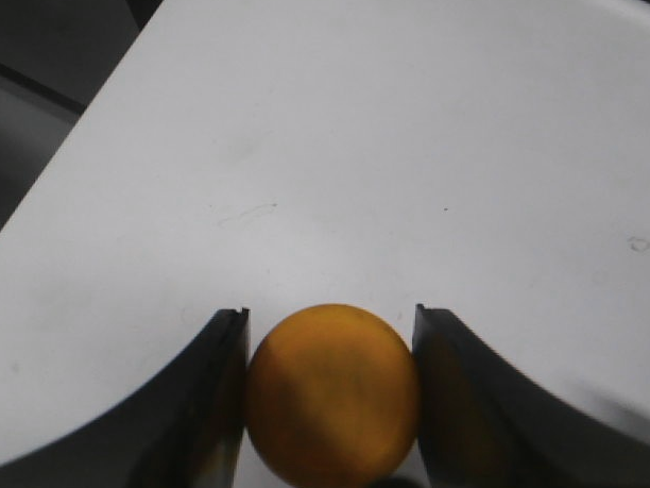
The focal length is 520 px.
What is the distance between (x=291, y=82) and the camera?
0.733 feet

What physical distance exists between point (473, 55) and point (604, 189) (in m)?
0.080

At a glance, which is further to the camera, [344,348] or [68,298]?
[68,298]

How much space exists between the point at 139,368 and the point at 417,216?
0.395 ft

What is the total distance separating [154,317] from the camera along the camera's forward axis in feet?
0.646

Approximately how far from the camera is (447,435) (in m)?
0.100

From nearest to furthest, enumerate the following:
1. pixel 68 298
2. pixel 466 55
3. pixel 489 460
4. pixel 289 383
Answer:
pixel 489 460
pixel 289 383
pixel 68 298
pixel 466 55

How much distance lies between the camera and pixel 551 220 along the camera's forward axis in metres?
0.212

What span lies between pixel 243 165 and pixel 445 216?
85mm

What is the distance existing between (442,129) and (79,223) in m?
0.152

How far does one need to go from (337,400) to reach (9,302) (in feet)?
0.487

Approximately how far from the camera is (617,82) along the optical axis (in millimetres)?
229

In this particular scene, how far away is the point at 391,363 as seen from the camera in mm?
111

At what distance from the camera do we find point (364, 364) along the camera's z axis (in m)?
0.110

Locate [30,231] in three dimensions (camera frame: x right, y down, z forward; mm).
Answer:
(-113, -5, 203)

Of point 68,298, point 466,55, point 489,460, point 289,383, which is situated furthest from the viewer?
point 466,55

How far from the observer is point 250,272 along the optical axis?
0.203 metres

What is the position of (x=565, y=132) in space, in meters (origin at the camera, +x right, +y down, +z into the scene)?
(0.103, -0.048, 0.222)

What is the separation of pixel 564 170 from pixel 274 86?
0.419ft

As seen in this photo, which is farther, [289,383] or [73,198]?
[73,198]

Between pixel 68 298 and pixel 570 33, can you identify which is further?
pixel 570 33

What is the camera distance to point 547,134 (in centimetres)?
22.1

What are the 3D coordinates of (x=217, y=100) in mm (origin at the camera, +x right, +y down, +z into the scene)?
(-46, -61, 220)
